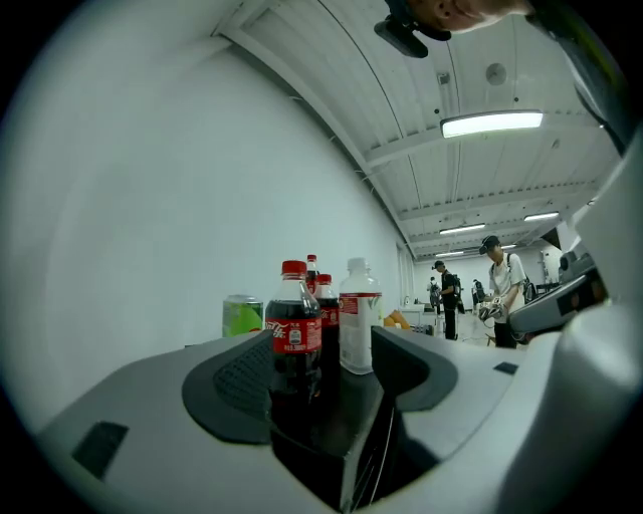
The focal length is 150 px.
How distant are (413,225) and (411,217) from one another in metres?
0.650

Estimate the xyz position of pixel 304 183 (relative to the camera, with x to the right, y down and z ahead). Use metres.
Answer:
(-0.103, -0.480, 0.934)

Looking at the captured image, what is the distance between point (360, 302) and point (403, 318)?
2403mm

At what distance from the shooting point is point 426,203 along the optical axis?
2.409 m

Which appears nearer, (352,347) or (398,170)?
(352,347)

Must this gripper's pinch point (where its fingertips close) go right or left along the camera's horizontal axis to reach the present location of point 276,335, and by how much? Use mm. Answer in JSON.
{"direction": "left", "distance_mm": 48}

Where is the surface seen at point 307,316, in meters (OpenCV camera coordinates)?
(-0.012, 0.056, 0.135)

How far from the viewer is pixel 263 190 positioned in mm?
674

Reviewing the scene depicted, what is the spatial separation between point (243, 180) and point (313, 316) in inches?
27.03

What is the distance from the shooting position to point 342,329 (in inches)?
8.36

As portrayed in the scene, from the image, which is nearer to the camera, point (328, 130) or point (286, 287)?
point (286, 287)

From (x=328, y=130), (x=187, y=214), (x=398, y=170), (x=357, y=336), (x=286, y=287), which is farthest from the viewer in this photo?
(x=398, y=170)

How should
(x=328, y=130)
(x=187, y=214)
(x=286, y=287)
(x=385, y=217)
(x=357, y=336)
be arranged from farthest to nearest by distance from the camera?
1. (x=385, y=217)
2. (x=328, y=130)
3. (x=187, y=214)
4. (x=357, y=336)
5. (x=286, y=287)

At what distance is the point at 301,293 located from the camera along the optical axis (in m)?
0.149

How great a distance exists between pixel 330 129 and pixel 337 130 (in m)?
0.109

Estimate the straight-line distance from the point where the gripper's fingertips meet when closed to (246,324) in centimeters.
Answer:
13.3

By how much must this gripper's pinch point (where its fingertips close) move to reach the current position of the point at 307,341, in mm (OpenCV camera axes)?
(-20, 26, 19)

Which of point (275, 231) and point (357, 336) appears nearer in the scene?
point (357, 336)

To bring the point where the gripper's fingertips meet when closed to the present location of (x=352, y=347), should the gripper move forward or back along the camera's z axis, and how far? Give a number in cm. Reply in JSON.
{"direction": "forward", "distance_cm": 8.4}

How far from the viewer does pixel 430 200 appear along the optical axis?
2.305m

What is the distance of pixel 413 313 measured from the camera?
2.384 m

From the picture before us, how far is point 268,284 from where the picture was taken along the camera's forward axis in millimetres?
640

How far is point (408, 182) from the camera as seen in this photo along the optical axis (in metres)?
1.984

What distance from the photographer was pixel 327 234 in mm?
1053

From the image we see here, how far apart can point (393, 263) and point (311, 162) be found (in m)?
2.304

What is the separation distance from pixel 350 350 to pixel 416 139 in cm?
197.0

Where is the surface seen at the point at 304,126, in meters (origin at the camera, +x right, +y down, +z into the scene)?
(-0.129, -1.067, 1.022)
